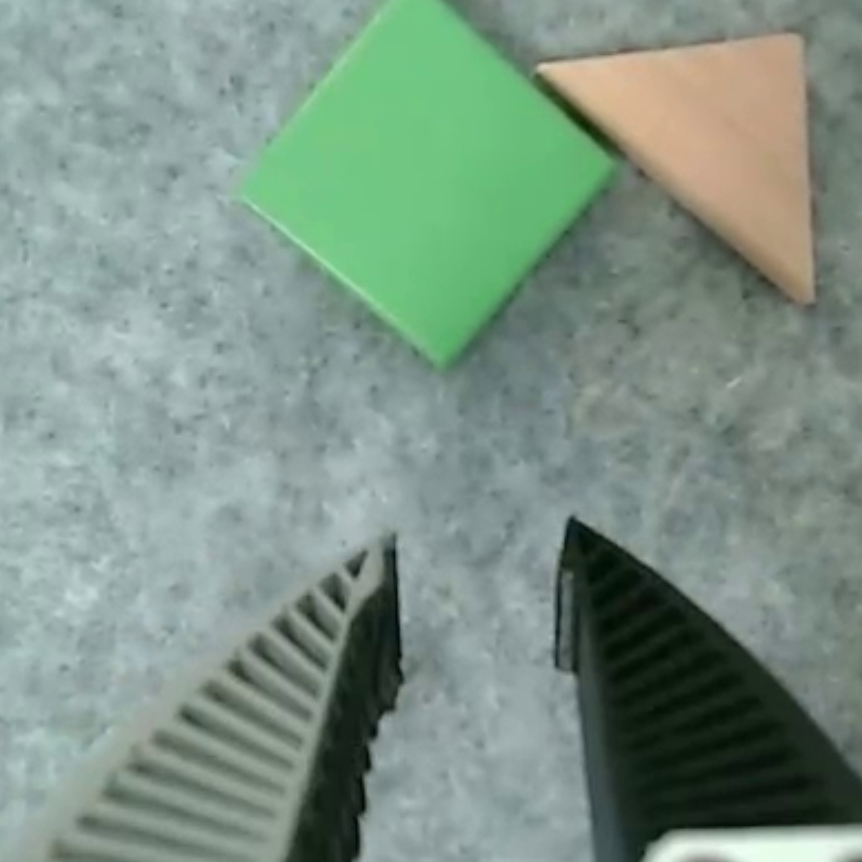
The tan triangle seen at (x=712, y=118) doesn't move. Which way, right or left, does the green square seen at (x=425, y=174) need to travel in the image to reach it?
right
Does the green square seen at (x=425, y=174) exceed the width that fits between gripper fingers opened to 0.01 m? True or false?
True
